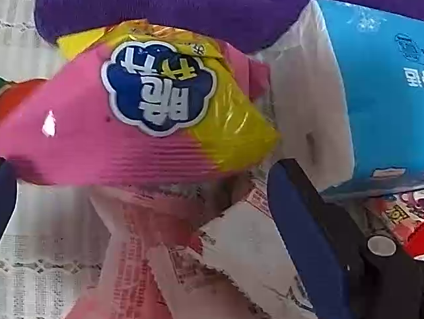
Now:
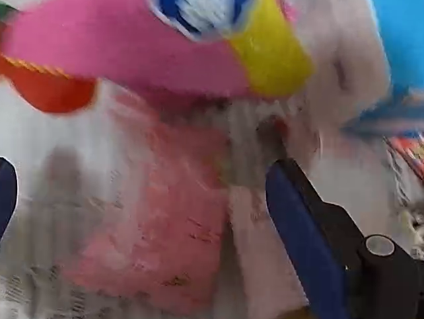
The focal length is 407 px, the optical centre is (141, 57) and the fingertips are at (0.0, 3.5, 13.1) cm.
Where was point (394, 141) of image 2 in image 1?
[369, 204]
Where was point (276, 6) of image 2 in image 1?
[242, 90]
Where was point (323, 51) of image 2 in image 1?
[297, 122]
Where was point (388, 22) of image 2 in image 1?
[357, 102]
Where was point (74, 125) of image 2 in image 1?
[58, 196]
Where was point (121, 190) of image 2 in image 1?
[100, 255]
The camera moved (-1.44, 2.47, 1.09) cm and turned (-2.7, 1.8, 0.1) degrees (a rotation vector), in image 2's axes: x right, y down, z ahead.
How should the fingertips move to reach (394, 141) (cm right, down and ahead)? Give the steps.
In image 1: (369, 204)
Lens distortion: large, but it mostly cancels out here
With the camera's turn undone = (369, 204) rotated by (2.7, -1.8, -0.1) degrees = (349, 180)
Parallax in x = 349 - 394 = -45 px
Pixels from centre = 349 - 141 = 208 px
Depth = (focal length · move right - pixels from centre · move ahead) / parallax = (407 · (-1.44) - 208 · 1.09) / (-45) = (-586.08 - 226.72) / (-45) = -812.8 / (-45) = 18.1 cm
Right of the camera ≈ 13.3 cm
Down from the camera ≈ 4.4 cm
From the fingertips = (right, down, depth) - fingertips = (13.3, 4.4, 18.1) - (0.0, 3.5, 13.1) = (13.3, 0.9, 5.0) cm
Between the fingers? no
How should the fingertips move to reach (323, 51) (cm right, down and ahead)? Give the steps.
In image 1: (297, 122)
Lens distortion: too large to triangulate
Estimated depth ≈ 17.3 cm
Right of the camera ≈ 8.3 cm
Down from the camera ≈ -0.3 cm
From the fingertips = (right, down, depth) - fingertips = (8.3, -0.3, 17.3) - (0.0, 3.5, 13.1) = (8.3, -3.8, 4.2) cm
Between the fingers? no
